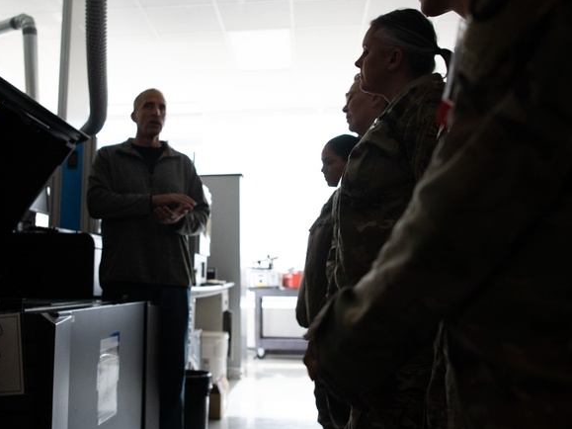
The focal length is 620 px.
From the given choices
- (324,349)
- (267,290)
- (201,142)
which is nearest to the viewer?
(324,349)

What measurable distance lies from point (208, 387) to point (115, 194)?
0.94m

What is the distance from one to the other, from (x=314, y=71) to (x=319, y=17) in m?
1.29

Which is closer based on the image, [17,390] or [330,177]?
[17,390]

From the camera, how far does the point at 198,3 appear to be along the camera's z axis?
4.50m

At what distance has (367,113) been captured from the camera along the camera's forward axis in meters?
1.79

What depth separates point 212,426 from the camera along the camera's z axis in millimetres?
3316

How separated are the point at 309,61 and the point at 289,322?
9.53 feet

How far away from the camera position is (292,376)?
5308mm

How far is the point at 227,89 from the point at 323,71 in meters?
1.11

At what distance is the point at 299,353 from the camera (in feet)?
22.3

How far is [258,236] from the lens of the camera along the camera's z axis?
24.5 ft

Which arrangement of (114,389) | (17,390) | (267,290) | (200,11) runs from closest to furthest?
(17,390), (114,389), (200,11), (267,290)

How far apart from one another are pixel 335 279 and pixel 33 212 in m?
1.39

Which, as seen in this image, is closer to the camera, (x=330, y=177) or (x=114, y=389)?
(x=114, y=389)

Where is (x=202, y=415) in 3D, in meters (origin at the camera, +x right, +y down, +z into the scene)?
(-0.37, 0.87, 2.74)

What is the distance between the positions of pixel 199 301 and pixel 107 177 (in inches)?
87.8

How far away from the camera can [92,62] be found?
297cm

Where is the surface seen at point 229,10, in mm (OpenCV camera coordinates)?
(-428, -1561, 4631)

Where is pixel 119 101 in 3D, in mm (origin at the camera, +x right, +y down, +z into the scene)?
(-1910, -1294, 6875)

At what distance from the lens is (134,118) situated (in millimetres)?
2587

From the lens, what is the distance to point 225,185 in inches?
200

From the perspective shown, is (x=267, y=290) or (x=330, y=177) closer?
(x=330, y=177)
